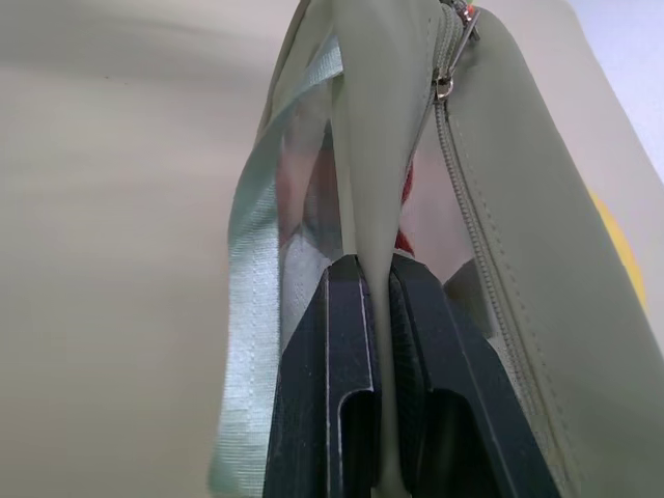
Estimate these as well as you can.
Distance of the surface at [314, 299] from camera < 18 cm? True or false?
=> True.
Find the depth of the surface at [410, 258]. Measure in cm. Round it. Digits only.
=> 8
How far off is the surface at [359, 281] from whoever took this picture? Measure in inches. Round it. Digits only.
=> 3
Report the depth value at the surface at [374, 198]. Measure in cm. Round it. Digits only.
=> 9
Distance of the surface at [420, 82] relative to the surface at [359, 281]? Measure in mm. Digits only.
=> 62
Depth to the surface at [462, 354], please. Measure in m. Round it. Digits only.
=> 0.06
